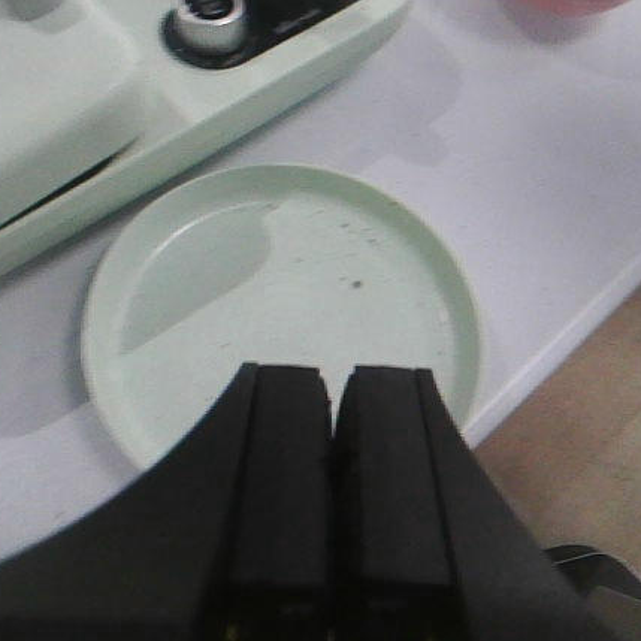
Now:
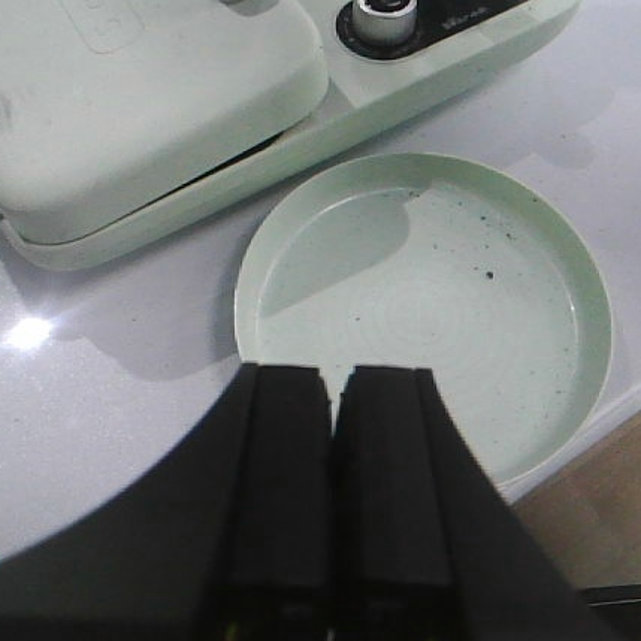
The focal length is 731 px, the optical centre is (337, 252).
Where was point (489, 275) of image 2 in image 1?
[357, 284]
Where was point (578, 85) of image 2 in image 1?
[427, 79]
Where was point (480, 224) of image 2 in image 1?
[341, 231]
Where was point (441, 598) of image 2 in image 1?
on the gripper
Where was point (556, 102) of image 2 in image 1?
[406, 98]
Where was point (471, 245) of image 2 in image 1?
[334, 254]
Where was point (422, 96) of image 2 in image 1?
[266, 104]
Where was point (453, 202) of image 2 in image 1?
[312, 211]
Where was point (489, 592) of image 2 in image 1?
on the gripper
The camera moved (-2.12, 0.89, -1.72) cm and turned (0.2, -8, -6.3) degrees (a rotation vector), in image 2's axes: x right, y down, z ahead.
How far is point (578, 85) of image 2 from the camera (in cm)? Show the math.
Match in image 1: (427, 79)
Lens distortion: small
Without the rotation = (427, 79) rotated by (-0.2, 8, 6.3) degrees = (552, 94)
Disparity in x = 552 − 578 = -26 px
Pixels from centre = 552 − 337 = 215 px
Depth = (focal length × move right − pixels from centre × move ahead) / disparity = (731 × (-2.12) − 215 × (-1.72)) / (-26) = (-1549.72 − (-369.8)) / (-26) = -1179.92 / (-26) = 45.4 cm
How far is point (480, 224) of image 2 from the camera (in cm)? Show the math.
Match in image 1: (341, 231)
Lens distortion: small
Without the rotation = (341, 231) rotated by (-0.2, 8, 6.3) degrees = (446, 240)
Disparity in x = 446 − 480 = -34 px
Pixels from centre = 446 − 337 = 109 px
Depth = (focal length × move right − pixels from centre × move ahead) / disparity = (731 × (-2.12) − 109 × (-1.72)) / (-34) = (-1549.72 − (-187.48)) / (-34) = -1362.24 / (-34) = 40.1 cm
